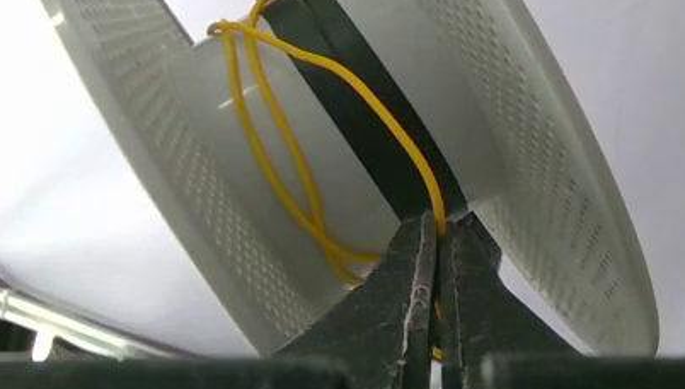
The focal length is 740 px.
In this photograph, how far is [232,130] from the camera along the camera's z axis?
0.578 feet

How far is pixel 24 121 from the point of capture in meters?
0.896

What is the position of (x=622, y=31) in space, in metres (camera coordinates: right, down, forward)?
(0.284, -0.165, 0.709)

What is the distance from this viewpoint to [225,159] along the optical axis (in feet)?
0.570

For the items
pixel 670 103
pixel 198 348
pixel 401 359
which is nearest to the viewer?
pixel 401 359

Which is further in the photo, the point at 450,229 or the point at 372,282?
the point at 450,229

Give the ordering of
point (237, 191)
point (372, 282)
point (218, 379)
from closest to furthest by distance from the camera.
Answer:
1. point (218, 379)
2. point (372, 282)
3. point (237, 191)

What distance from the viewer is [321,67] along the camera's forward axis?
17.9 centimetres

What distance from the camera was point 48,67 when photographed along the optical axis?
87.2cm

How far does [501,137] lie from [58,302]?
860 mm

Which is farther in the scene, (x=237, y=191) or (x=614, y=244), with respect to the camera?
(x=237, y=191)

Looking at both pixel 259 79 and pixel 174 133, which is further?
pixel 259 79

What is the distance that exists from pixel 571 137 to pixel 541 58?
1.6cm

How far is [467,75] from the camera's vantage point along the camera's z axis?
16.9cm

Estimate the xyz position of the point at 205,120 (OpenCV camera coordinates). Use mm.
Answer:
(-31, -17, 176)

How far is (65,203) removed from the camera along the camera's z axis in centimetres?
90.4

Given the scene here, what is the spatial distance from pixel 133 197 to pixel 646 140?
57.0 cm

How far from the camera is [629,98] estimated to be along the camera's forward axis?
723mm

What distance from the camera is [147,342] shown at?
35.97 inches

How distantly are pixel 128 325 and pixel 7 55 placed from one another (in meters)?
0.336

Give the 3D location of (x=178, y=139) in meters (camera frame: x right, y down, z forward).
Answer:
(-0.031, -0.011, 0.150)

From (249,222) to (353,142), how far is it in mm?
31

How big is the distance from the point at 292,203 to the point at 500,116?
0.172 feet
